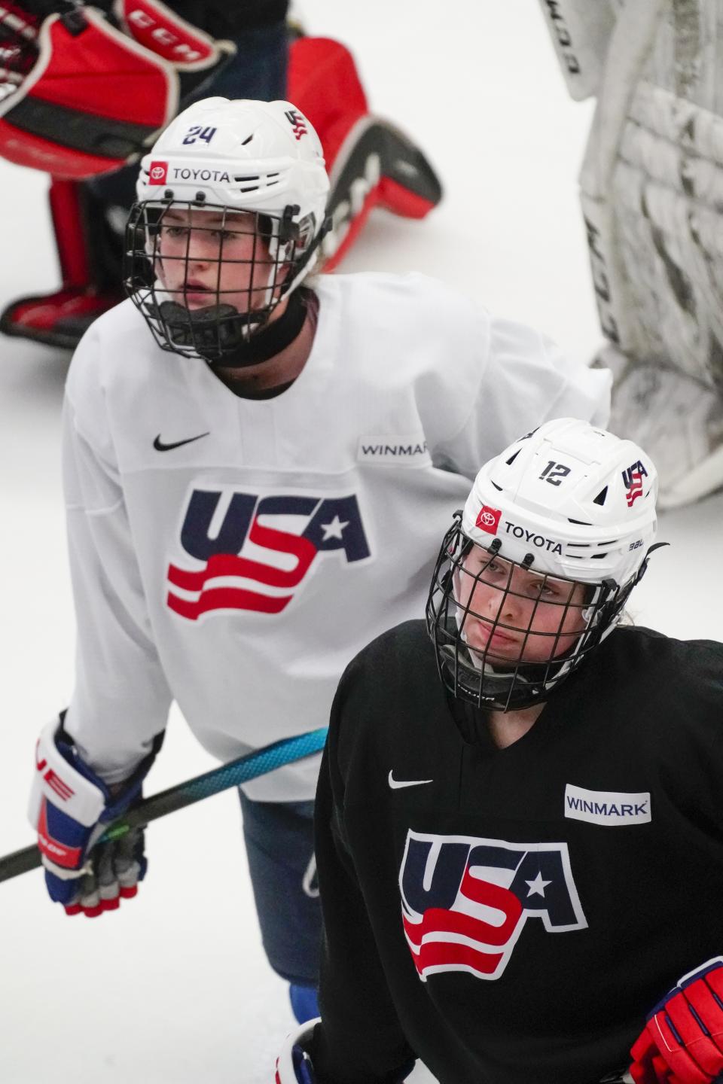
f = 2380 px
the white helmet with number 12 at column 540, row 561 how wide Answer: Around 0.6ft across.
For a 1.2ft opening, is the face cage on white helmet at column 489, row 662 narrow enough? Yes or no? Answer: Yes
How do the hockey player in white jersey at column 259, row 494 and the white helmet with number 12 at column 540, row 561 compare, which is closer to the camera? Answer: The white helmet with number 12 is nearer.
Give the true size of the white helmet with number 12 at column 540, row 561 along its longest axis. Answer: About 1.0ft, I think.
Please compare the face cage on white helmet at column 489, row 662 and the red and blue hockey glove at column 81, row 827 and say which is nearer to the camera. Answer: It's the face cage on white helmet.
